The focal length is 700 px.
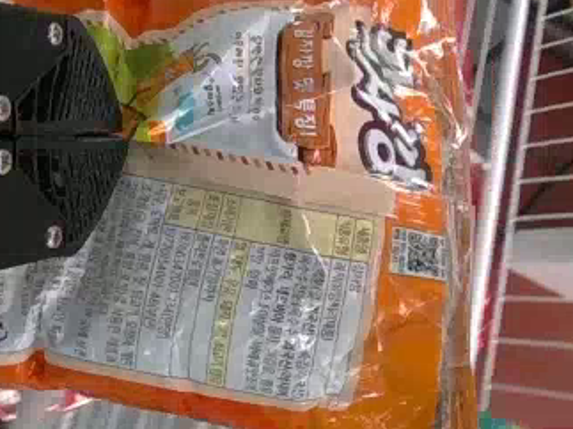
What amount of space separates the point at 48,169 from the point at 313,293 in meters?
0.078

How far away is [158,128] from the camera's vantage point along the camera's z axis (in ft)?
0.631

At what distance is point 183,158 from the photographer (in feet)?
0.641

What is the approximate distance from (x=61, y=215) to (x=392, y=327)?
0.094m

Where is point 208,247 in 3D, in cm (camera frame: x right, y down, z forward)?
(-2.0, 0.8, 19.2)

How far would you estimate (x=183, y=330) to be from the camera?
0.647ft

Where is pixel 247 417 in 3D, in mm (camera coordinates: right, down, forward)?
(-10, 56, 203)

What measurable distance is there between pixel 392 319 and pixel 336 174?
44 millimetres

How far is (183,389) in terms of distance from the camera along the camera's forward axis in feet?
0.662

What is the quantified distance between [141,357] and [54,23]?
0.311 feet

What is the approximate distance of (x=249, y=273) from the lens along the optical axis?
19.3 centimetres

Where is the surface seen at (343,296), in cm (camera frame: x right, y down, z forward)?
(1.6, 2.2, 19.6)

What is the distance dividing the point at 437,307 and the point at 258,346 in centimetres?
5.1

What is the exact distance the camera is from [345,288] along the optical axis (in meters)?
0.196

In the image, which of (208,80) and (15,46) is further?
(208,80)

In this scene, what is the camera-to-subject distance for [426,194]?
20.4 cm

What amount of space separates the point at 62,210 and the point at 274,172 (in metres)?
0.060

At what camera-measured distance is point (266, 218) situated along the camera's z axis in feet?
0.636

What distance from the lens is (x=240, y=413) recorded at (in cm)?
20.3
